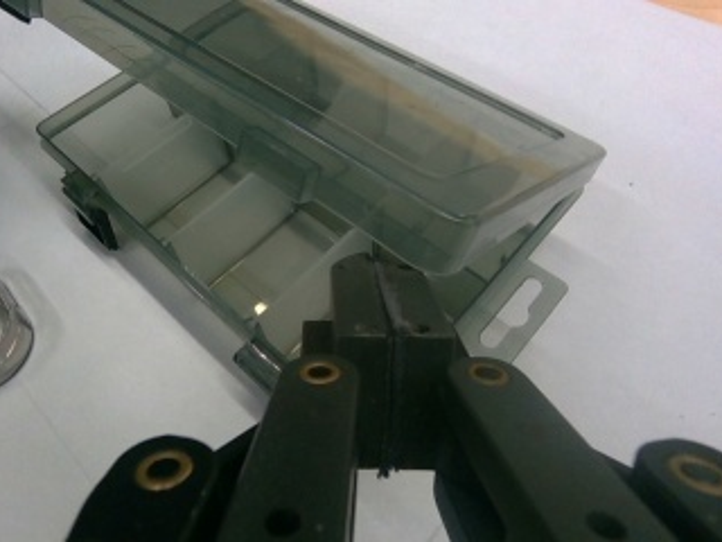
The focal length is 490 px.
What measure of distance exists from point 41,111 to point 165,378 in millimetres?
192

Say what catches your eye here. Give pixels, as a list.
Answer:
- lid (357,125)

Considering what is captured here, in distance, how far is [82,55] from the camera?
30.0cm

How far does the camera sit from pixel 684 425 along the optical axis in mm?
184

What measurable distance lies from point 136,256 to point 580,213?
0.21 m

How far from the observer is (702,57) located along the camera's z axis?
0.941ft

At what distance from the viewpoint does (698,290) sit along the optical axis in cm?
21.2

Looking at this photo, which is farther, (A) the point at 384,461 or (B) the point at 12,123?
(B) the point at 12,123

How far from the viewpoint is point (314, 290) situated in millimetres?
166

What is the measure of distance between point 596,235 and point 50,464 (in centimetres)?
24.3

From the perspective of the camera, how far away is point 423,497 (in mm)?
170

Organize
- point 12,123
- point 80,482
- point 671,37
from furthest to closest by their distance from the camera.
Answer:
point 671,37, point 12,123, point 80,482

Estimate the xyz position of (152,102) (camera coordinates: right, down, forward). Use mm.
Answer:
(-108, -87, 247)

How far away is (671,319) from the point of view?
206 millimetres

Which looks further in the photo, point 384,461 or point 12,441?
point 12,441

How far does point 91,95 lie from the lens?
217mm

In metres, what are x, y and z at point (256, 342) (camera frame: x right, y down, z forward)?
(-0.034, 0.023, 0.155)

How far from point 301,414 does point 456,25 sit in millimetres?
305
